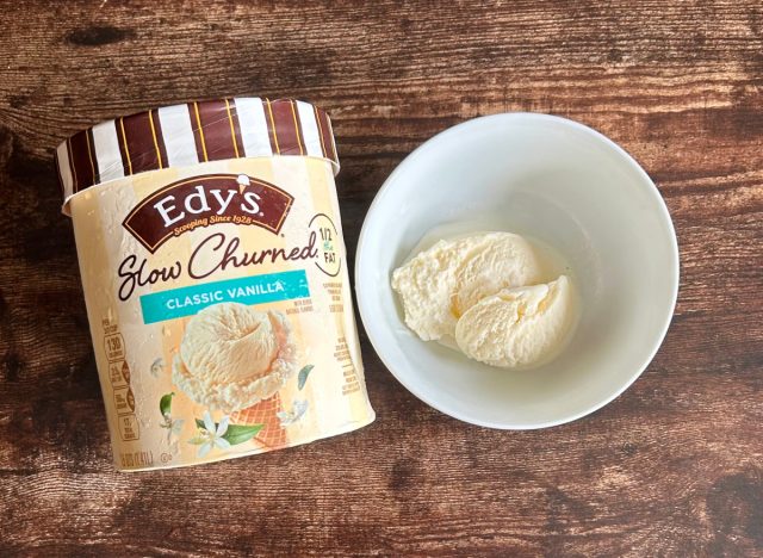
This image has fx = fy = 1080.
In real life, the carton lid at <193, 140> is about 124 millimetres long.
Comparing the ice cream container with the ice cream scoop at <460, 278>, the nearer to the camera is the ice cream container.
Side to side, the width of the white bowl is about 159 millimetres.
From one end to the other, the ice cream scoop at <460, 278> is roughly 72 millimetres.
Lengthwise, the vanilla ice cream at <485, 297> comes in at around 94 millimetres.
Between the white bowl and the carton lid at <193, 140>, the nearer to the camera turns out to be the carton lid.
